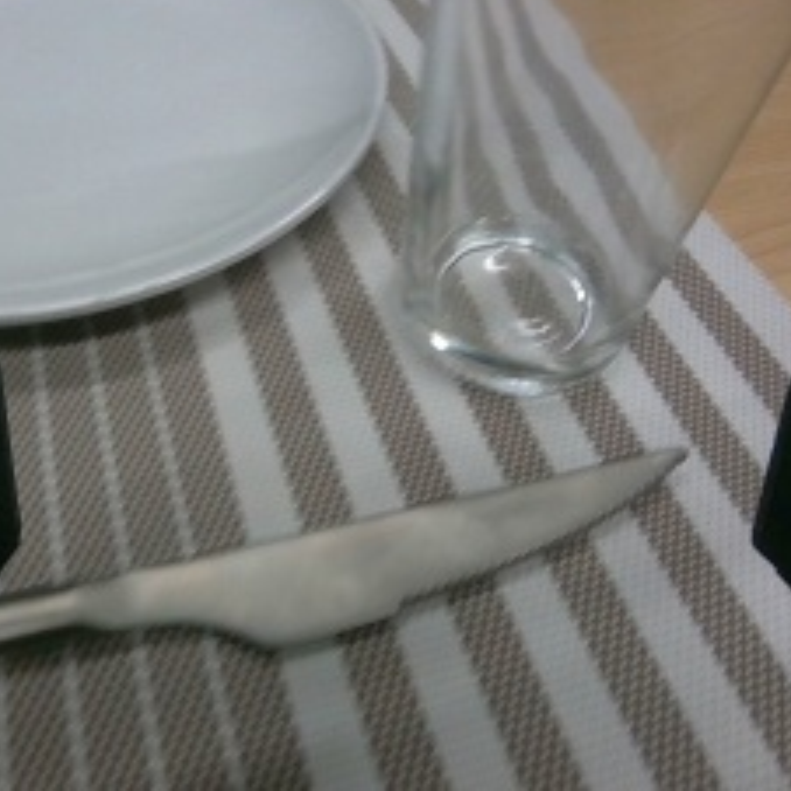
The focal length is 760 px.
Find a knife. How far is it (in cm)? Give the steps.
Pixel: (327, 572)
Opposite edges: (314, 534), (336, 633)
Size in the image = sqrt((336 - 314)^2 + (633 - 534)^2) = 101 px
Actual size: about 1.9 cm
Depth = focal length * actual size / size in the image = 760 * 1.9 / 101 = 14.3 cm
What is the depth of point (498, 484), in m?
0.165
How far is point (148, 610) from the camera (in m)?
0.143
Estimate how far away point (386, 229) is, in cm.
21.2
